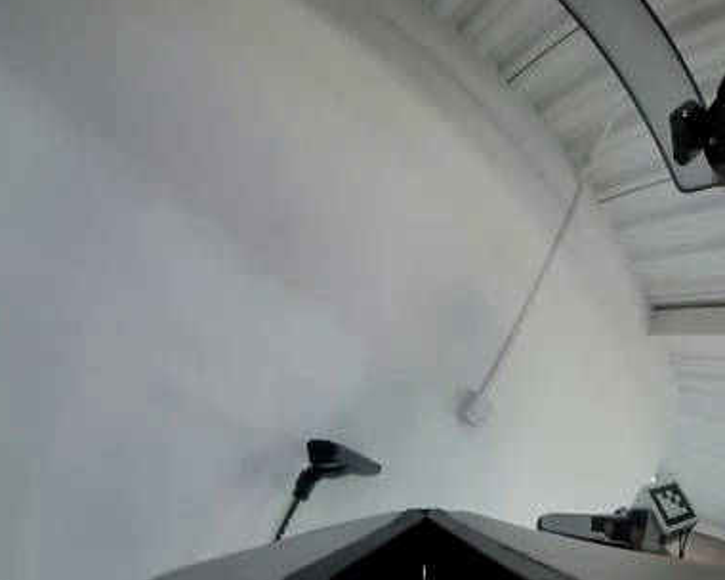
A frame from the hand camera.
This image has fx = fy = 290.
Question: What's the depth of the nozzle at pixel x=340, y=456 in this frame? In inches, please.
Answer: 18.0 in.

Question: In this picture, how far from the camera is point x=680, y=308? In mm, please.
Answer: 1127 mm.

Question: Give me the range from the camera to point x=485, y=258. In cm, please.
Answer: 90.2 cm.

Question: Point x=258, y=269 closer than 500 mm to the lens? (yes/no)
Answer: No.

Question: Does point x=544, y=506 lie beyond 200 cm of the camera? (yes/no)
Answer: No.

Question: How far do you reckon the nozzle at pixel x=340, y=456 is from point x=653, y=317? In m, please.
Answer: 2.036 m.

